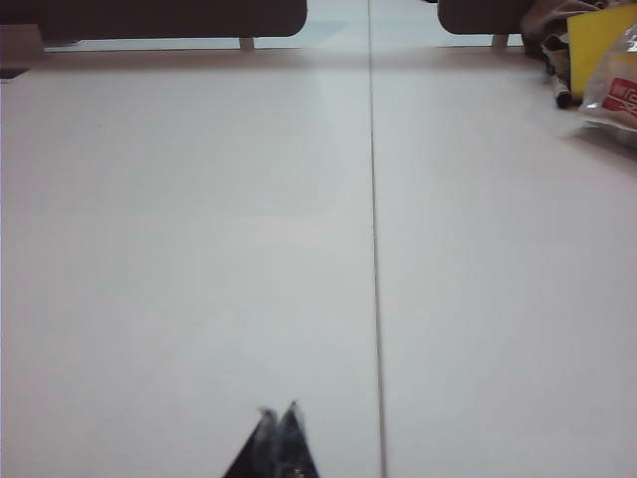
pixel x=410, y=194 depth value (centimetres) ... 38
pixel x=336, y=450 depth (from camera) (centimetres) ... 21
depth to pixel x=613, y=435 (centimetres) ... 21
pixel x=530, y=232 to pixel x=78, y=312 depth separation (centimetres) ... 5
line length pixel x=78, y=312 to pixel x=410, y=194 (centimetres) ... 26
viewer distance to pixel x=428, y=461 (centimetres) ... 20
